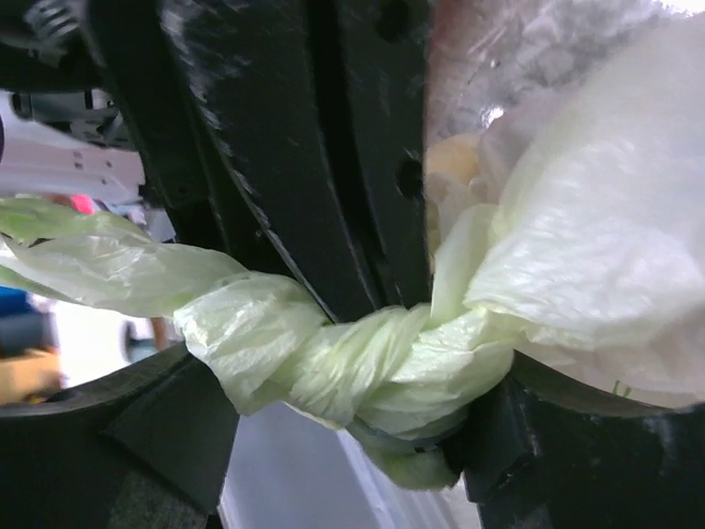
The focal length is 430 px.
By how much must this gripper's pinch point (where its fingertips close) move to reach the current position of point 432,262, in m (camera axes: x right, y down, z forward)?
(0.023, -0.018, -0.043)

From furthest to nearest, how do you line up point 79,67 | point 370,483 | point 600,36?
point 370,483
point 600,36
point 79,67

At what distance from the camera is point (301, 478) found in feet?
1.69

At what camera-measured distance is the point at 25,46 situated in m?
0.13

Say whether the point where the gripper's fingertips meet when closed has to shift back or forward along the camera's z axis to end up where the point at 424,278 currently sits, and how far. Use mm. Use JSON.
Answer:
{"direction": "back", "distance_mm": 46}

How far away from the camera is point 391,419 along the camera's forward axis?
9.5 cm

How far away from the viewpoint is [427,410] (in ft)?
0.30

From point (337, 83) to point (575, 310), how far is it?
0.06 m

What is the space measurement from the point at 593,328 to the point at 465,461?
0.162 ft

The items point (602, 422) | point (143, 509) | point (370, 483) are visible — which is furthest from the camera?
point (370, 483)

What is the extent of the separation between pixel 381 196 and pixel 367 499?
40.4 cm

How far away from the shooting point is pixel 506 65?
0.876 ft

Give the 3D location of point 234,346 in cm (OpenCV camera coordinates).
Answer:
(-2.7, 1.8, 9.1)

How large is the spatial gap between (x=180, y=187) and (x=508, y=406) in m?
0.08

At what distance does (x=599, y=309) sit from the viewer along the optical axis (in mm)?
85

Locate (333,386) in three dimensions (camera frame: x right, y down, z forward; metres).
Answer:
(-0.006, 0.026, 0.090)

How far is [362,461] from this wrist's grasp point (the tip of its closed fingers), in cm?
31.8

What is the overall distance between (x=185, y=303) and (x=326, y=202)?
0.05 m

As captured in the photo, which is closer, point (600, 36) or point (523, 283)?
point (523, 283)

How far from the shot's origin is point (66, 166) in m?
0.39

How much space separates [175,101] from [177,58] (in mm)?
18

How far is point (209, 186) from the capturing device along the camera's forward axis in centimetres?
10.0

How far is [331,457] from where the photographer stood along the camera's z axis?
46.0 centimetres

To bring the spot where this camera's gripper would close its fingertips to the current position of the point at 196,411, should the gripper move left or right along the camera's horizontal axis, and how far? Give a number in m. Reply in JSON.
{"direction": "left", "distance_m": 0.032}

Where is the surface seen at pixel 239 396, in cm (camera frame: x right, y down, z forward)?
(-2.6, 2.8, 9.2)

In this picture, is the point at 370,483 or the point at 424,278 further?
the point at 370,483
